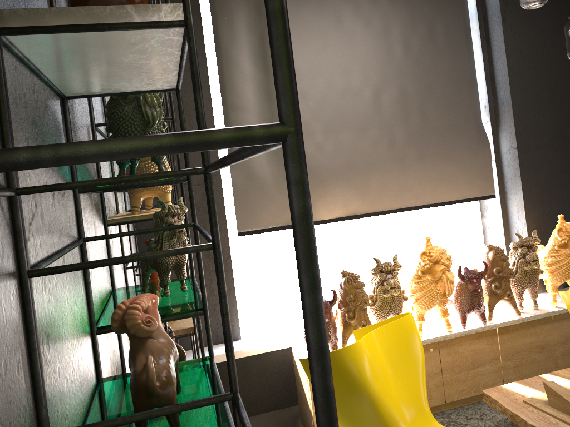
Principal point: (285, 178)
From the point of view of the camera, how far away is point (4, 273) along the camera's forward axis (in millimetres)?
603

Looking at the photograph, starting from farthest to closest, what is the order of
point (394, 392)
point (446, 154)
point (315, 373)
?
1. point (446, 154)
2. point (394, 392)
3. point (315, 373)

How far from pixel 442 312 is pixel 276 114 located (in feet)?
5.91

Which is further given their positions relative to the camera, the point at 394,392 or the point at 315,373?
the point at 394,392

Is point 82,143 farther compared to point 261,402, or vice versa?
point 261,402

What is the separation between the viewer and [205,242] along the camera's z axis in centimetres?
351

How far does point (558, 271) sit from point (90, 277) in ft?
10.9

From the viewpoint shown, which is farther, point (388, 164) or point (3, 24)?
point (388, 164)

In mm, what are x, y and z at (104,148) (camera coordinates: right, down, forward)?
(-84, -14, 229)

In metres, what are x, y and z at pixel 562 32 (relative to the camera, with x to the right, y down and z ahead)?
(2.28, -1.19, 4.04)

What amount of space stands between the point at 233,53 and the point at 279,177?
96cm

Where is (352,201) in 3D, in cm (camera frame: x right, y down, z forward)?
(52, 18, 379)

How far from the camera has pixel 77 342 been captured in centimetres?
98

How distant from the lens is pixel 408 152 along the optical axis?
391 centimetres

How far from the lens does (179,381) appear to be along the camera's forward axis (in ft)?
3.28

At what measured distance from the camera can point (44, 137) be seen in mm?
916

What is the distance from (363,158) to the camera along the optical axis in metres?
3.81

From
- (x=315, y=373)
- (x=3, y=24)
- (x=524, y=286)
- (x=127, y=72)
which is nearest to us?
(x=315, y=373)

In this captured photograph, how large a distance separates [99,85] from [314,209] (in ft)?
8.98

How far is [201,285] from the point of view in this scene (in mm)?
1208

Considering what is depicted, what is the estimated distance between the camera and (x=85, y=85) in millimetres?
1057

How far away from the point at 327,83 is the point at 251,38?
0.66 meters

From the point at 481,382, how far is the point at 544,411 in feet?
2.57
